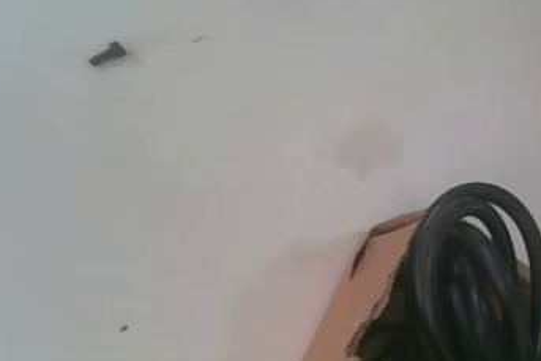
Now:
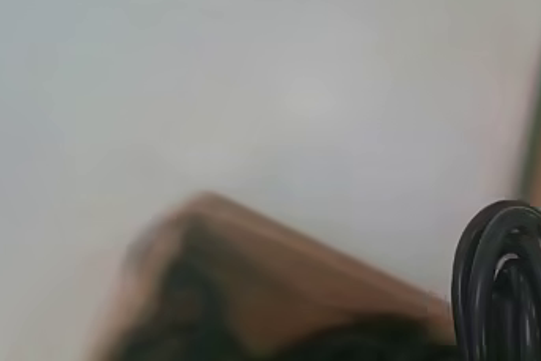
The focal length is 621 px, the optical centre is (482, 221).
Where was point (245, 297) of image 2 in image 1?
hidden
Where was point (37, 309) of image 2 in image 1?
[272, 295]
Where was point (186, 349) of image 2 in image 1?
[387, 347]
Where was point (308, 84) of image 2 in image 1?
[490, 114]
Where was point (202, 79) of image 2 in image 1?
[410, 102]
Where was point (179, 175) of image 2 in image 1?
[385, 187]
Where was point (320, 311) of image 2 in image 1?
hidden
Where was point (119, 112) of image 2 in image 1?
[345, 126]
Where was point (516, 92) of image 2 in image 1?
out of view
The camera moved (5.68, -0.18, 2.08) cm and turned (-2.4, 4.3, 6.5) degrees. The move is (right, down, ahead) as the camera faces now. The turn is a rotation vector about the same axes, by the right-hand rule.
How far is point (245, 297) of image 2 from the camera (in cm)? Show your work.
In image 1: hidden, so can't triangulate
Depth by eye ≈ 24.7 cm
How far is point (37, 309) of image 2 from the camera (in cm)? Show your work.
In image 1: (272, 295)
Lens distortion: too large to triangulate
Depth by eye ≈ 20.5 cm
